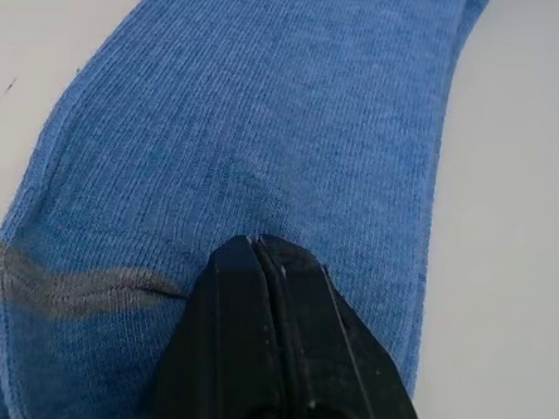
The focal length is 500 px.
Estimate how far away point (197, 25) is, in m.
0.117
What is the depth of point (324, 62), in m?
0.118
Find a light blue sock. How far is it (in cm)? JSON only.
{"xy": [267, 96], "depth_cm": 11.2}
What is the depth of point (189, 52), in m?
0.113
